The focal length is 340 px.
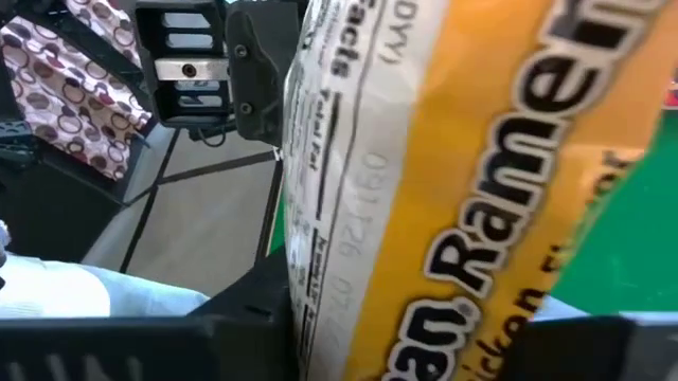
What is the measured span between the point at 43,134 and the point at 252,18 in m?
2.595

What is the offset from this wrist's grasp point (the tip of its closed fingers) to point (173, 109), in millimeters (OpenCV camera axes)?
(-95, -61, 70)

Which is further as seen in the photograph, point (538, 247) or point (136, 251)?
point (136, 251)

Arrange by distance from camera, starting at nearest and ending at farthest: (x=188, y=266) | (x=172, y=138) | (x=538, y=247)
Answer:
(x=538, y=247) < (x=188, y=266) < (x=172, y=138)

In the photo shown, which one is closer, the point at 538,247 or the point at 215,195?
the point at 538,247

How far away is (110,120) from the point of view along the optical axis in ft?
8.327

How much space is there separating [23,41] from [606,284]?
9.636ft

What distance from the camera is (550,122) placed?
48 millimetres

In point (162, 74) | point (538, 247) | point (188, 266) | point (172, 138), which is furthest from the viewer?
point (172, 138)

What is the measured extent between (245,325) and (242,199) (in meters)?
2.058

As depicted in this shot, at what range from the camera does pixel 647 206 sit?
14.50 inches

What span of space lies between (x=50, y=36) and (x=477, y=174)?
3013 millimetres

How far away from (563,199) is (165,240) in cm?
239.5

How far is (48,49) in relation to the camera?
2.184m

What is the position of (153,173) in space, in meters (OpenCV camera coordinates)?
(-1.397, -0.136, 2.636)

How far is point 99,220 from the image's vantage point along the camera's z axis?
2.426m

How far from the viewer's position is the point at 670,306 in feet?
1.054

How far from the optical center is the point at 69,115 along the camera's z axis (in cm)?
223.6

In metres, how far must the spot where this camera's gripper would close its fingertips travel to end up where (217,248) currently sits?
1.953

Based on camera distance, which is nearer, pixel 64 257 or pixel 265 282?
pixel 265 282

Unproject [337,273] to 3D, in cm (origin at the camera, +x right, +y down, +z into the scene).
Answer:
(0.0, 1.5, 6.2)

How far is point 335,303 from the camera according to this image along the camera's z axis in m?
0.063

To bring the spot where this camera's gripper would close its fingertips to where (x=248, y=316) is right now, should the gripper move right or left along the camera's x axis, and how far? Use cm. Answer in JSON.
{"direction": "left", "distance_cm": 2.5}

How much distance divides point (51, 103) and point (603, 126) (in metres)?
2.826

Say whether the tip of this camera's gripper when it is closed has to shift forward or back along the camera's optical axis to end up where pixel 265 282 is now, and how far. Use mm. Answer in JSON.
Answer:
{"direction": "back", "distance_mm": 38}

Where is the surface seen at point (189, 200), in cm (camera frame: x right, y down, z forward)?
(-95.9, 6.5, 226.1)

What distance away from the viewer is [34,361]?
0.036m
